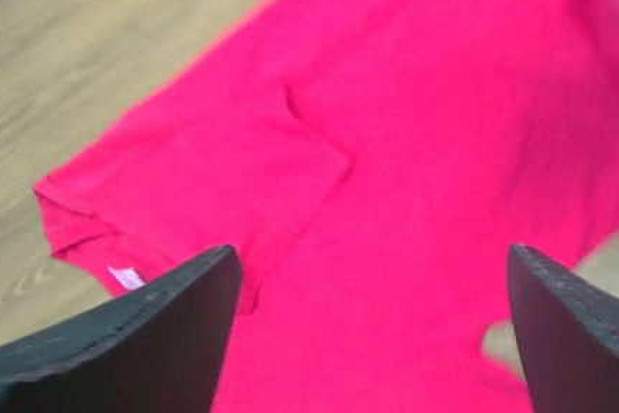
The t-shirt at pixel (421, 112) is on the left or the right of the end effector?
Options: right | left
right

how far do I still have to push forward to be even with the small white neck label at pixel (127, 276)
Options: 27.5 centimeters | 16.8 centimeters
16.8 centimeters

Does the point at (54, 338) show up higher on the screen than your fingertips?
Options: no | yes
no

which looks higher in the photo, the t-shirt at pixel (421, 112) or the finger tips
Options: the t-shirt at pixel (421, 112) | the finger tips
the t-shirt at pixel (421, 112)

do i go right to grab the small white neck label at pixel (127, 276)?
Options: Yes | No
No

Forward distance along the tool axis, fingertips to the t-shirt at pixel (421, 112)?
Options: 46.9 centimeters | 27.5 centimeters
27.5 centimeters

